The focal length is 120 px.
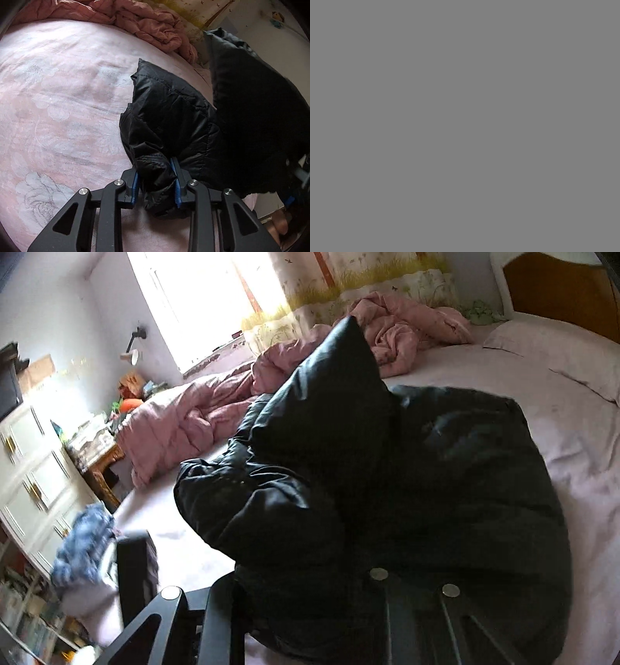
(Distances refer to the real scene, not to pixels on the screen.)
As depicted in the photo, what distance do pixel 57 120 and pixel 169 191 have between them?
12.8 cm

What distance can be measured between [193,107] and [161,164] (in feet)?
0.21

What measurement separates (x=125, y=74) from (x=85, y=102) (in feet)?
0.43

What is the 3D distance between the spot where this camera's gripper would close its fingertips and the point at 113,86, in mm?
138

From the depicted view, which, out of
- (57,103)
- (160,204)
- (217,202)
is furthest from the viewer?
(57,103)

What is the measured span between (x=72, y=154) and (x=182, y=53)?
97.7cm

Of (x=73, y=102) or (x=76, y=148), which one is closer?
(x=76, y=148)

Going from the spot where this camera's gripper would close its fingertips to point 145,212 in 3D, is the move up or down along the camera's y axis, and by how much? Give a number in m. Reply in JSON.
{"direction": "down", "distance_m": 0.048}

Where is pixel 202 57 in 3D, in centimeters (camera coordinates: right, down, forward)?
(60.3, -90.0, 119.8)

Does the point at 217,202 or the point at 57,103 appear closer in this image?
the point at 217,202

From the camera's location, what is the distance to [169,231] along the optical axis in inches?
3.80

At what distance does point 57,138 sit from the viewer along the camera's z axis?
0.291ft

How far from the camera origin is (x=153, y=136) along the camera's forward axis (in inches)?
3.96

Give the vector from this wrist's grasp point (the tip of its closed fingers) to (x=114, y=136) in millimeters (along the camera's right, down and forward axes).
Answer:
(-45, -27, 4)

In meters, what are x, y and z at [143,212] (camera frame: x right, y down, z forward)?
(-0.010, 0.083, 0.098)

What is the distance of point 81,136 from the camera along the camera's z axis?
4.26 inches

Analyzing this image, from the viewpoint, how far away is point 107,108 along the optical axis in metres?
0.15

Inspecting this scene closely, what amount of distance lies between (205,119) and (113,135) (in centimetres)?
10.3

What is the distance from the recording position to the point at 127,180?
0.08 metres

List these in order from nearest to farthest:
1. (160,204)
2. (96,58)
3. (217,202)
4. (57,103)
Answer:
(217,202), (160,204), (57,103), (96,58)

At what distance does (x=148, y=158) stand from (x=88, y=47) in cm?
28.9

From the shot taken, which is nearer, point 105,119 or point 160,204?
point 160,204

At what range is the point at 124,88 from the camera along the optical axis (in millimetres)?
195

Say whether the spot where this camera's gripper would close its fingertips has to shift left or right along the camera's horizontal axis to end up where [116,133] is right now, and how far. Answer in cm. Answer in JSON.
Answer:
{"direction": "left", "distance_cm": 4.4}

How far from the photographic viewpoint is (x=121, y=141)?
136mm

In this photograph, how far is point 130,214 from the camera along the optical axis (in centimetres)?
9.1

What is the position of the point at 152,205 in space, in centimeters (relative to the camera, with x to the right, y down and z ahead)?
(-0.1, 6.1, 8.2)
